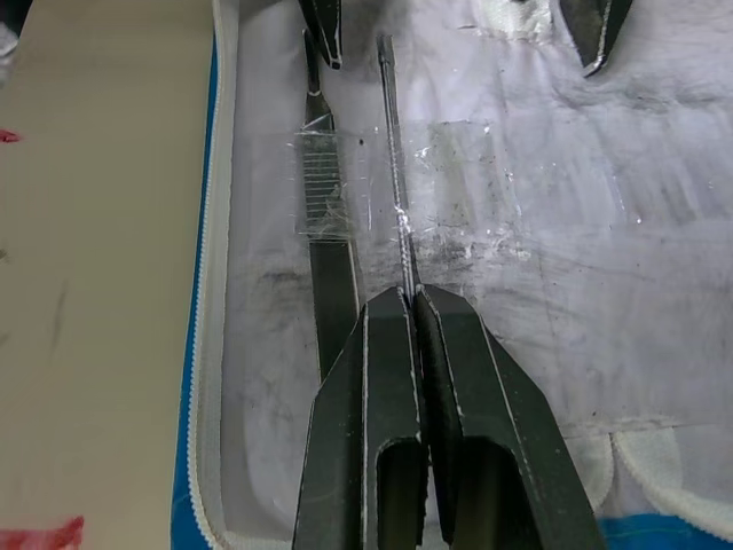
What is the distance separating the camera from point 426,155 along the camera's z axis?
11.8 cm

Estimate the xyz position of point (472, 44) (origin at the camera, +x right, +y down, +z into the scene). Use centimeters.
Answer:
(3.3, -6.8, 13.2)

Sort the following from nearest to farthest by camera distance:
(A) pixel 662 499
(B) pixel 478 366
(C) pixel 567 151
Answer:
(B) pixel 478 366
(A) pixel 662 499
(C) pixel 567 151

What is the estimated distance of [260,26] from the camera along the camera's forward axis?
135 mm

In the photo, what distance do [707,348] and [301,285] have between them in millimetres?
96

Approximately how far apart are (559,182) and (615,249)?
22 millimetres

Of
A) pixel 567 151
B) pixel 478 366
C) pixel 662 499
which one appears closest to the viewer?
pixel 478 366

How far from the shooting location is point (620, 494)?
9.0cm

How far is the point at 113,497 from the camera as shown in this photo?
0.09m

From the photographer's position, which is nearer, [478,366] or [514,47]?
[478,366]

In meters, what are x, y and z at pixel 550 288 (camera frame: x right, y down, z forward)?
(0.045, 0.004, 0.106)

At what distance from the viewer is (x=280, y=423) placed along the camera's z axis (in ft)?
0.31

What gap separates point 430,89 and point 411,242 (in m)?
0.05

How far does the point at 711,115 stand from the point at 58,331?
7.23 inches

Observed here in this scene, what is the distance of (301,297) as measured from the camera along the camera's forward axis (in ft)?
0.35

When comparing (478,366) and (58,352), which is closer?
(478,366)

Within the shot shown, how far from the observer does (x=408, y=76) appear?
12.8cm

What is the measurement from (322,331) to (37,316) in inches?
2.72

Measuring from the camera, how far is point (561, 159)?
0.12 meters

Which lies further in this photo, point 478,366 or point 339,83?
point 339,83

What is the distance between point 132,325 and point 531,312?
93mm

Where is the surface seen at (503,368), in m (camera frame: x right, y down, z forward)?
(0.021, 0.015, 0.068)

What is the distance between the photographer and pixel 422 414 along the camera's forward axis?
0.201 ft
